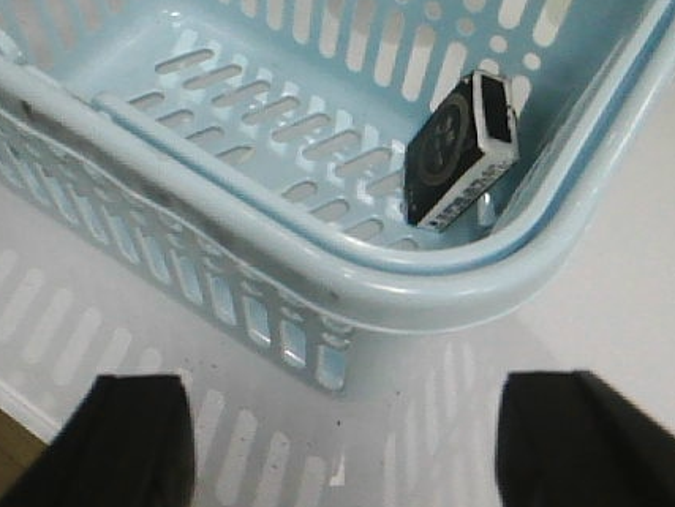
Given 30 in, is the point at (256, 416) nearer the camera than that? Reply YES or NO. YES
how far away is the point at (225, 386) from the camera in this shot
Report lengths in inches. 15.1 in
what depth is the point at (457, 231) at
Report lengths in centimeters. 42.6 cm
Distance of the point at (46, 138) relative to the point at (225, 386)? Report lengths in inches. 7.0 in
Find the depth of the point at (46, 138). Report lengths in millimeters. 239 mm
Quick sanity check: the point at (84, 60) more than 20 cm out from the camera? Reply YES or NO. YES
